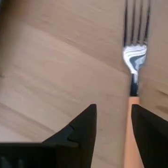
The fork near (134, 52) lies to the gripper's right.
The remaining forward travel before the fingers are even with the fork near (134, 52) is 5.1cm.
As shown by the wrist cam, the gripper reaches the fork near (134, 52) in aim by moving up.
